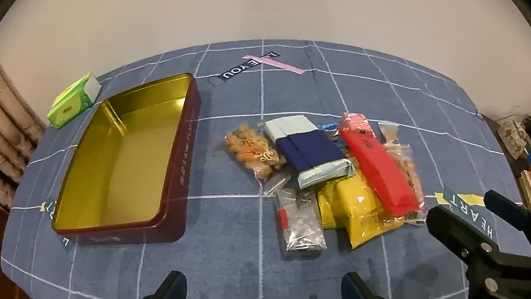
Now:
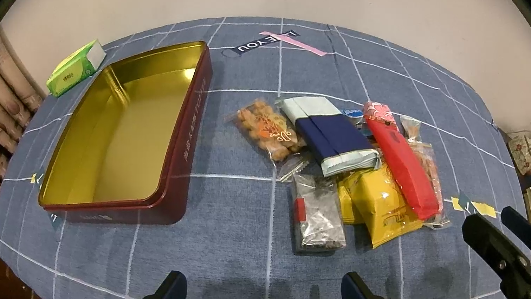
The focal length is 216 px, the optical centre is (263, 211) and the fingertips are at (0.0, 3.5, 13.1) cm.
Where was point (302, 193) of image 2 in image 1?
[284, 205]
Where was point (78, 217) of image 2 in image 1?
[89, 239]
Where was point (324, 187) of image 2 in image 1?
[303, 198]
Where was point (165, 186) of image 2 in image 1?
[165, 208]
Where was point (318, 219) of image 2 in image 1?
[300, 226]
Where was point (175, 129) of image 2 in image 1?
[171, 157]
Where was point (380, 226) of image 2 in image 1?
[358, 227]
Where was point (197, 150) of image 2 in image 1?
[191, 174]
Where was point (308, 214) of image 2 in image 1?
[290, 223]
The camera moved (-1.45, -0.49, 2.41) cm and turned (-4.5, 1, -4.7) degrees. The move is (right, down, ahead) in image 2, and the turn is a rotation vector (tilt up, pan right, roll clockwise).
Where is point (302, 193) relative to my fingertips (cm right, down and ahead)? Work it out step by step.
In image 1: (284, 205)
Lens distortion: small
Corrected for the turn = (284, 205) rotated by (4.5, -1, 4.7) degrees = (281, 190)
Parallax in x = 281 - 302 = -21 px
Pixels from centre = 281 - 263 = 18 px
Depth = (focal length × move right - pixels from centre × move ahead) / parallax = (216 × (-1.45) - 18 × 2.41) / (-21) = (-313.2 - 43.38) / (-21) = -356.58 / (-21) = 17.0 cm
Right of the camera = (x - centre x) × depth / focal length = (302 - 263) × 17.0 / 216 = 3.1 cm
Down from the camera = (y - centre y) × depth / focal length = (193 - 211) × 17.0 / 216 = -1.4 cm
From the fingertips = (right, down, depth) - fingertips = (3.1, -1.4, 17.0) - (0.0, 3.5, 13.1) = (3.1, -4.9, 3.9) cm
Would the fingertips close on that exact spot? no
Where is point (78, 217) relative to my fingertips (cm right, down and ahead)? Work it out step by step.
In image 1: (89, 239)
Lens distortion: too large to triangulate
Estimated depth ≈ 16.2 cm
Right of the camera ≈ -19.1 cm
Down from the camera ≈ 0.6 cm
From the fingertips = (right, down, depth) - fingertips = (-19.1, 0.6, 16.2) - (0.0, 3.5, 13.1) = (-19.1, -2.9, 3.1) cm
Would the fingertips close on that exact spot? no
